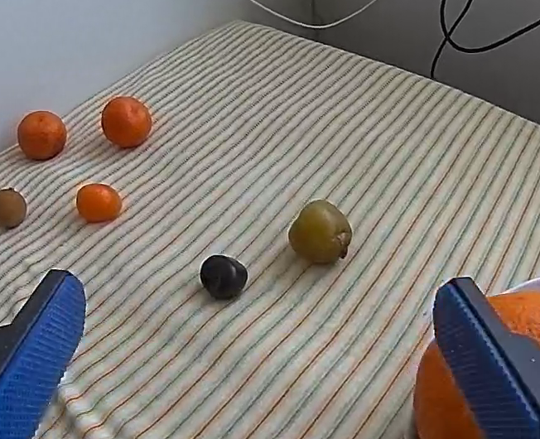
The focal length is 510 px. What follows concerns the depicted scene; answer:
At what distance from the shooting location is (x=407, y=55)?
521mm

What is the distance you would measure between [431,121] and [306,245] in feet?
0.491

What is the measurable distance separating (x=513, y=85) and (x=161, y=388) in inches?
17.02

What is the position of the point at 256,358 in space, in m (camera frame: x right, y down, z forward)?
(-0.006, 0.067, 0.238)

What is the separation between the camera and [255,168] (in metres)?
0.336

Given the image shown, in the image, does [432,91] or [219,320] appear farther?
[432,91]

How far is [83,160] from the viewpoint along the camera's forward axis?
36.0 cm

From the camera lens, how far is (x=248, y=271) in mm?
283

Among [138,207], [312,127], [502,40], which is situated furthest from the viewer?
[502,40]

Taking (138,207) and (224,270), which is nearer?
(224,270)

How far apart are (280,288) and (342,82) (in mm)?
198

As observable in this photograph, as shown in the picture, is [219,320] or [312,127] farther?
[312,127]

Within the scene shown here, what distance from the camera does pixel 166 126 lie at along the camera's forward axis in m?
0.380

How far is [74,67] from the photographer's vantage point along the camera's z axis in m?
0.397

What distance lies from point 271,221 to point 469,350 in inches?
8.41

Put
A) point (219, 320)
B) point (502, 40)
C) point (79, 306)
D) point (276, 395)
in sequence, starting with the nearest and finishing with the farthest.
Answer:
point (79, 306) → point (276, 395) → point (219, 320) → point (502, 40)

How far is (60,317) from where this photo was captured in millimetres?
104

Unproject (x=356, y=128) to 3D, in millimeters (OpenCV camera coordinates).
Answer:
(62, -64, 355)

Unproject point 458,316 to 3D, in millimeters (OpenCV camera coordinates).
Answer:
(41, 22, 105)

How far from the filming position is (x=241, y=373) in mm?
234

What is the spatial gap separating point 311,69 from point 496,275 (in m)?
0.237

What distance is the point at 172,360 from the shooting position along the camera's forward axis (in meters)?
0.243
